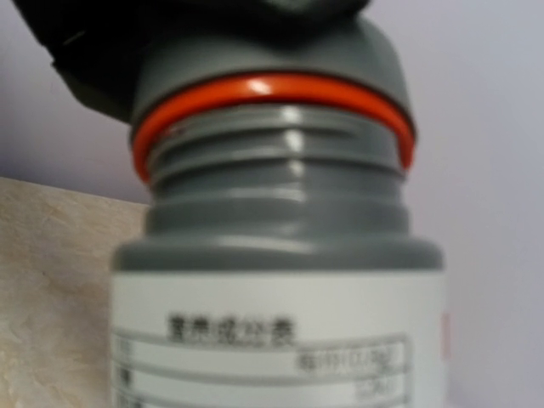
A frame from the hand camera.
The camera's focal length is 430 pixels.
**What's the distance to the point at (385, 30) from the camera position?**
Approximately 767mm.

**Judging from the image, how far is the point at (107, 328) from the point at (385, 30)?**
Approximately 691mm.

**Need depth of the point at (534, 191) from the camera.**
Approximately 548mm.

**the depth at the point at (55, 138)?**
Approximately 671mm.

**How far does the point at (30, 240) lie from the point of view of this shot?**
Approximately 482mm.

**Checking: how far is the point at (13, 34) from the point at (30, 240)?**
Approximately 315mm.

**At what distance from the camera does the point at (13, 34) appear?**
Approximately 559mm.

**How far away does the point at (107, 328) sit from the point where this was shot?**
Approximately 406mm.

